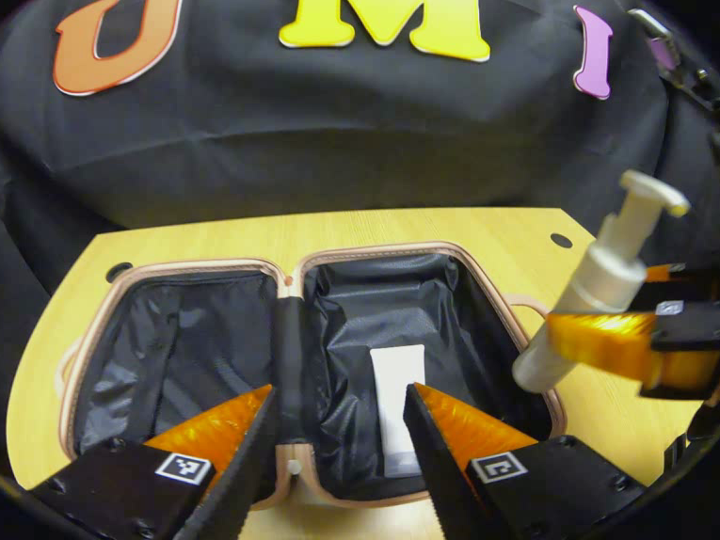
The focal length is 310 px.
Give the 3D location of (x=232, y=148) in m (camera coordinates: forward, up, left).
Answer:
(0.418, 0.224, 0.205)

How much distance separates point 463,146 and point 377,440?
53.4cm

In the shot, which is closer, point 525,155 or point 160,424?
point 160,424

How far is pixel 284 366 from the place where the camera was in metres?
0.239

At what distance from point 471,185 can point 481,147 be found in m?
0.097

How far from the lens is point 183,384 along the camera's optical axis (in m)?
0.228

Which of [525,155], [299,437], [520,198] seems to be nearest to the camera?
[299,437]

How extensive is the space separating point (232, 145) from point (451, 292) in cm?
42.0

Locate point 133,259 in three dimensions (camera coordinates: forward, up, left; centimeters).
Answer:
(42.1, 2.1, 39.8)

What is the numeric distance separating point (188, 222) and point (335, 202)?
0.942 feet

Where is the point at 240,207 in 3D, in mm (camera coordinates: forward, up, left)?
(505, 129, 216)

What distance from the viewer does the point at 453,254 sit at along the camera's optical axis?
38.2cm

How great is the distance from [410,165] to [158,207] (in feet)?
1.569

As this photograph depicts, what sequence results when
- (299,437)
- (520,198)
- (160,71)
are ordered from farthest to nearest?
1. (520,198)
2. (160,71)
3. (299,437)

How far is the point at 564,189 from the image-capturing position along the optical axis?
0.602 meters

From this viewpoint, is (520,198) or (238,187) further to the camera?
(520,198)

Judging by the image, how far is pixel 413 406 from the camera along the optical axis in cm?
12.8

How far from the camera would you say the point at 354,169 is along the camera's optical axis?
0.495 m

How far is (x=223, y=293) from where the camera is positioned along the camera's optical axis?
321 millimetres

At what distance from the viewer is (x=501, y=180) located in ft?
1.851

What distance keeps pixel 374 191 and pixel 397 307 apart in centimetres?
27.4

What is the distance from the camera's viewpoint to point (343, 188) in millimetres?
521

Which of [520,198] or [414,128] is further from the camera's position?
[520,198]
